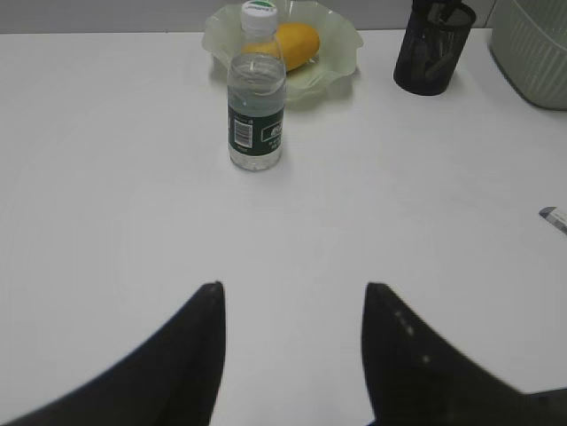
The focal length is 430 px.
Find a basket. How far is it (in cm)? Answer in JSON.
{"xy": [528, 46], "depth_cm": 56.9}
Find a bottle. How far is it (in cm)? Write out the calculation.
Location: (257, 70)
Edge pixels: (228, 85), (284, 85)
Span in the image = 284 - 228 = 56 px
Physical span: about 5.2 cm
Distance from the camera = focal length * physical span / span in the image = 430 * 5.2 / 56 = 39.9 cm
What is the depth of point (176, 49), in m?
0.627
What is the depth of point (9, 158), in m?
0.458
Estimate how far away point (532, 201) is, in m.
0.468
